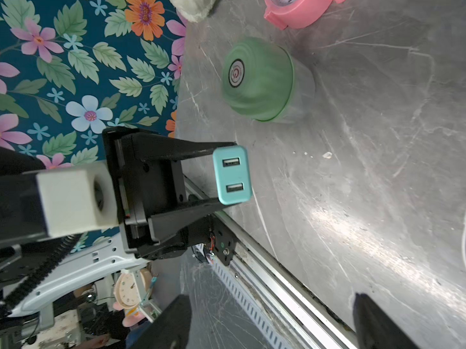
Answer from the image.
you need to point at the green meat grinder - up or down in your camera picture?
up
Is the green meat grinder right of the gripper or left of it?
left
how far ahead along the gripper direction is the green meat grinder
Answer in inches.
7.8
